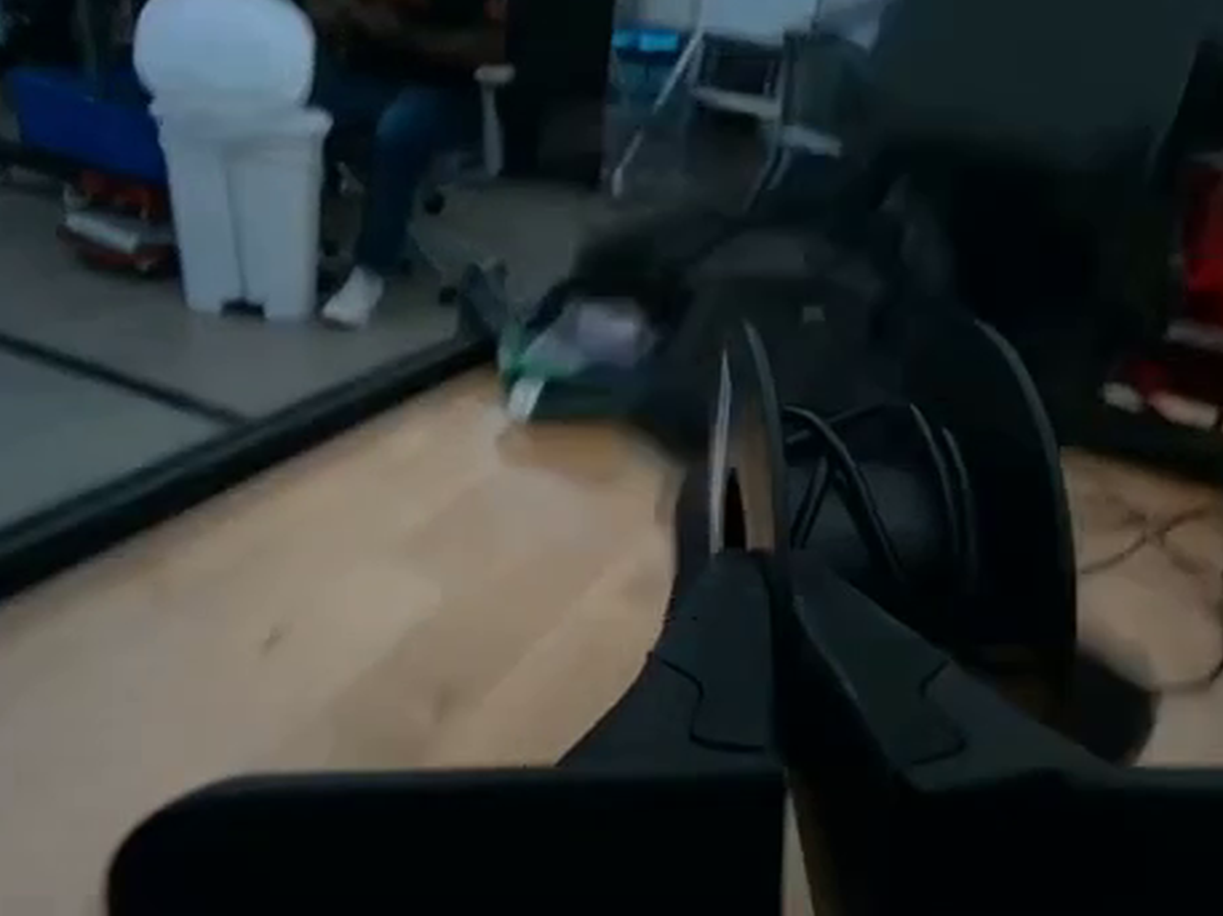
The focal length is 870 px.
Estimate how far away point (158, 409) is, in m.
2.02
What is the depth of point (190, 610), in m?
0.32
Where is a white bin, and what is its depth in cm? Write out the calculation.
Position in the image: (244, 156)
Endpoints: (228, 300), (242, 110)
Size in pixels = √((242 - 228)² + (300 - 110)²) = 191 px
Physical size ≈ 57.5 cm
Depth = focal length · physical size / size in pixels = 870 · 57.5 / 191 = 261.9 cm
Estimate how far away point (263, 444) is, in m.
0.41
